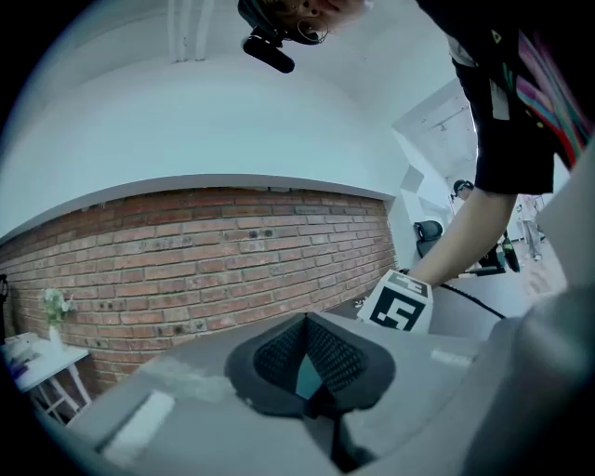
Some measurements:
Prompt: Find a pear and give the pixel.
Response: not visible

Prompt: Where in the image do you see the brick wall, and how far from the camera (in centimetres)?
Response: (x=215, y=252), 53.2 cm

Prompt: Give the depth of the point at (x=407, y=284) relative to the camera.
Response: about 14.8 cm

Prompt: Give me the range from the camera to the point at (x=297, y=242).
Response: about 70.4 cm

